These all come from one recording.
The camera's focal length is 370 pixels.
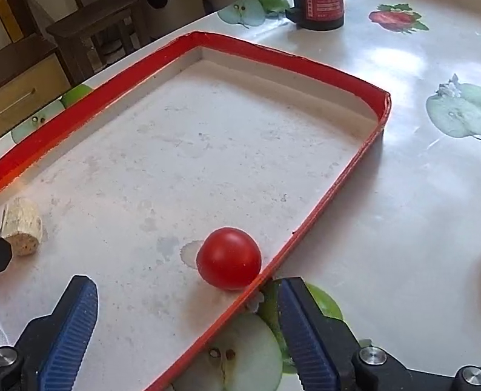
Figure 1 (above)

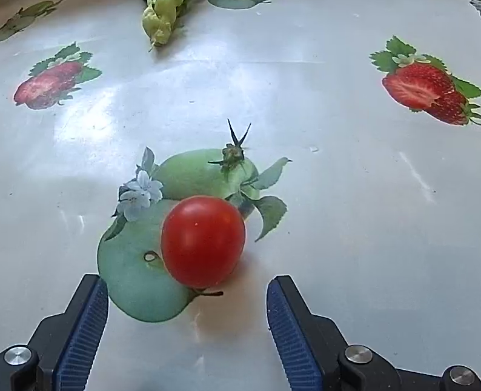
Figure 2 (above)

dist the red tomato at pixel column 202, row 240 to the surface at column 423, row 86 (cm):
17.5
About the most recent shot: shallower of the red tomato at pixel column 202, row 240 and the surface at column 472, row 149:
red tomato at pixel column 202, row 240
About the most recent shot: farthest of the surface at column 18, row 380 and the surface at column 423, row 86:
surface at column 423, row 86
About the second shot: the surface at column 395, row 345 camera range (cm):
12.3
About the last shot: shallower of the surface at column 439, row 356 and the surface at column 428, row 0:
surface at column 439, row 356
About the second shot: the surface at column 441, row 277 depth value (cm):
13.7
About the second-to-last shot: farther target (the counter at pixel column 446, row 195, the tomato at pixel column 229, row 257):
counter
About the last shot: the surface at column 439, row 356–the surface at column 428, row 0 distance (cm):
31.5
